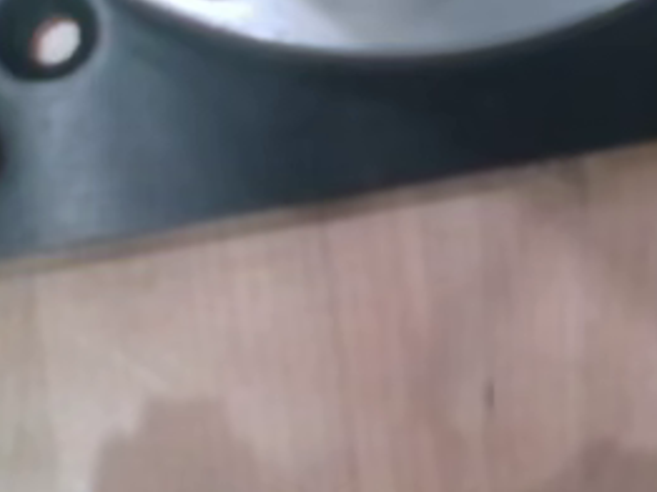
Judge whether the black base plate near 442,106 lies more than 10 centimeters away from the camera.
yes
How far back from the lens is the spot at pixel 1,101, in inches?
7.1 inches
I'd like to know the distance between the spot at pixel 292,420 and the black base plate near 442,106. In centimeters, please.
4.3 centimeters
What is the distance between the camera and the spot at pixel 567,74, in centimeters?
16.0 centimeters
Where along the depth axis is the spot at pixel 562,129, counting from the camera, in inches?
6.4 inches
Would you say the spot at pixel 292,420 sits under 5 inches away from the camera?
no
